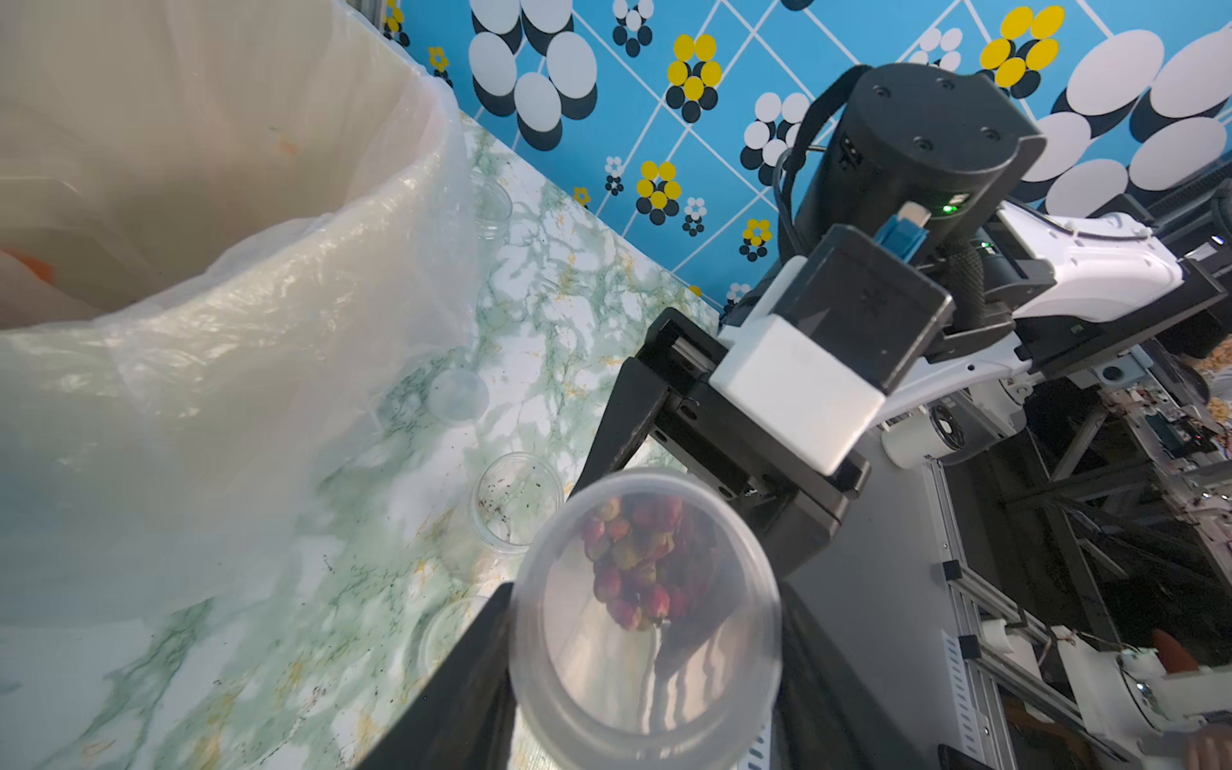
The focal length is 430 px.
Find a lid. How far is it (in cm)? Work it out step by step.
Position in the image: (597, 664)
Opposite edges: (514, 619), (779, 619)
Apparent size = 779 − 514 = 265 px
Actual size ≈ 5.1 cm
Depth = focal length × actual size ÷ apparent size = 430 × 5.1 ÷ 265 = 8.3 cm
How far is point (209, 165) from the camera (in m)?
0.29
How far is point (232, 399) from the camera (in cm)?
13.8
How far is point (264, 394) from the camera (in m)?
0.14
